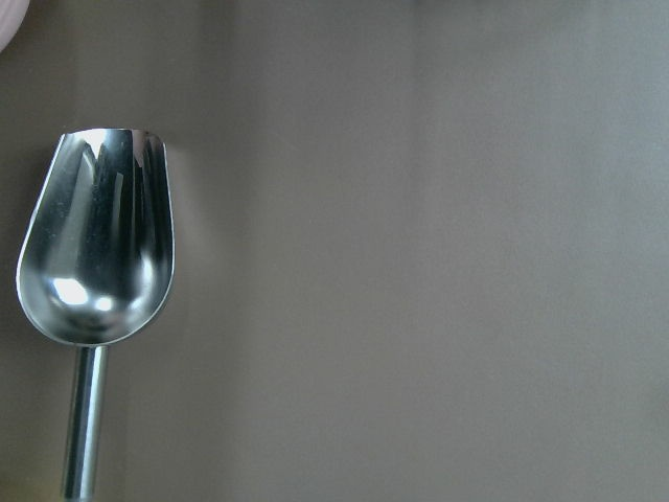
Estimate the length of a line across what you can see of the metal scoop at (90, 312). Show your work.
True size ≈ 7.9 cm
Edge pixels: (17, 289), (141, 328)
Size in the image = √((141 - 17)² + (328 - 289)²) = 130 px
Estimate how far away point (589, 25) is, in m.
0.349
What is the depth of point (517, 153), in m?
0.350
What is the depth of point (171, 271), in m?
0.312
